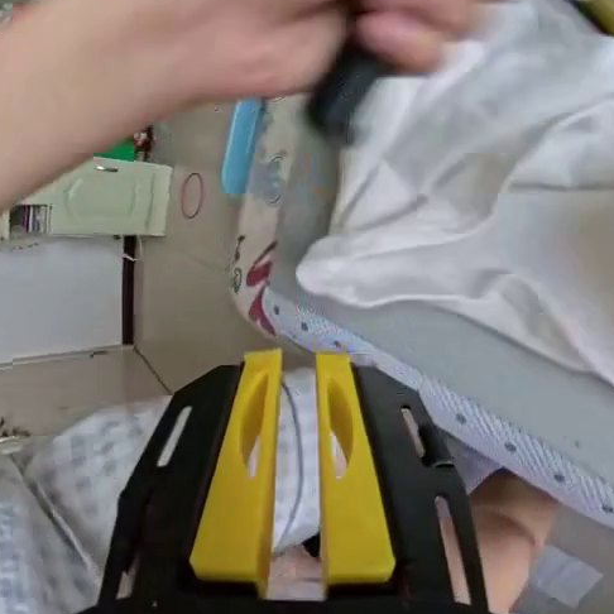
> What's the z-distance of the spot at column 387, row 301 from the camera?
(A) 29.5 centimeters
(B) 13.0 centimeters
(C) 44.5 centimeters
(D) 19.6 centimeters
(A) 29.5 centimeters
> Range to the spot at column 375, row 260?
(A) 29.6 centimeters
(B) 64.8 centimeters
(A) 29.6 centimeters
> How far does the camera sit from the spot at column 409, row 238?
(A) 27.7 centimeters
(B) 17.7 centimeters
(A) 27.7 centimeters
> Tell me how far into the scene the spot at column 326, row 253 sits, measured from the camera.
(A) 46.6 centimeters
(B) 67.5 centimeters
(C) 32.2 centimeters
(C) 32.2 centimeters
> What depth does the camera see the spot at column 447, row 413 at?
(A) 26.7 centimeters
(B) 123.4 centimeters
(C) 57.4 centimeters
(A) 26.7 centimeters
